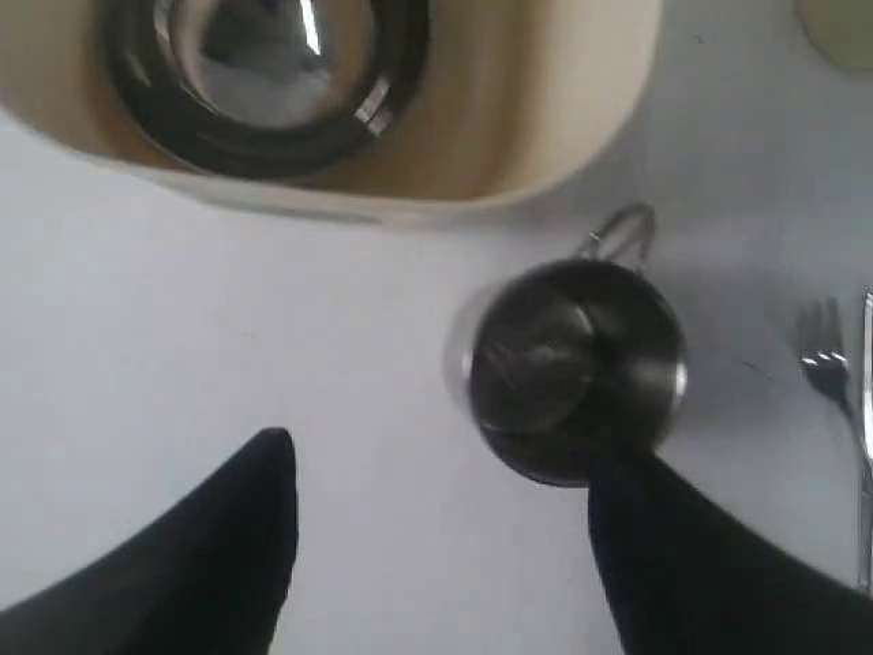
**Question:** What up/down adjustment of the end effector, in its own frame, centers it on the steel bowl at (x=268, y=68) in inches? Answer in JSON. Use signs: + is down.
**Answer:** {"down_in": -2.4}

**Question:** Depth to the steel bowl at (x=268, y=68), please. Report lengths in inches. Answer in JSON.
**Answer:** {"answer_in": 11.5}

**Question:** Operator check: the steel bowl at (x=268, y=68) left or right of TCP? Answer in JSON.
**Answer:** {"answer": "left"}

